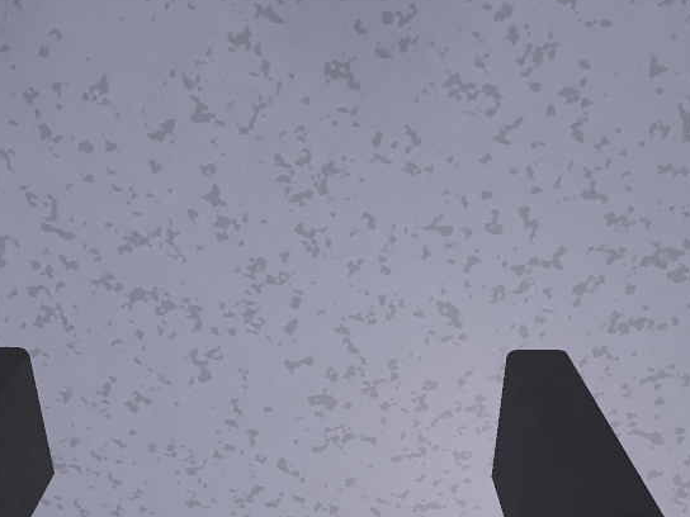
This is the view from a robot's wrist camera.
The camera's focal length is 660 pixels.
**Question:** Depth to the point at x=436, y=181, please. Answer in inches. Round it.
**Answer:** I'd say 6 inches.

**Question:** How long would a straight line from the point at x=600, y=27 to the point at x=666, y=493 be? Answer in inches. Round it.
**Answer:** Looks like 5 inches.

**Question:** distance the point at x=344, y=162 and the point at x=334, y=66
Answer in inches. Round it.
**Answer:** approx 1 inch

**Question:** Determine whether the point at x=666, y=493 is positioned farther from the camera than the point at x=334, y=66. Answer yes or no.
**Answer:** Yes

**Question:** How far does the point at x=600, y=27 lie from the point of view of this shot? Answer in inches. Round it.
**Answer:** I'd estimate 6 inches.

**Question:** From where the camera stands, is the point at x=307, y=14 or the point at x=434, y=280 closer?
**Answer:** Going with the point at x=307, y=14.

